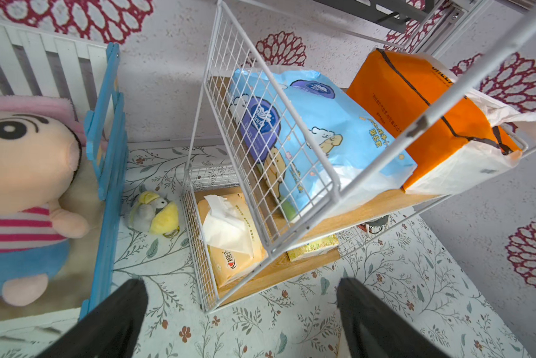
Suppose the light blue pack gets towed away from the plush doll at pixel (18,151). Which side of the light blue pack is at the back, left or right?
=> left
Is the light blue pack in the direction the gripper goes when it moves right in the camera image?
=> yes
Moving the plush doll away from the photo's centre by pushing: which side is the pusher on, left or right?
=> right
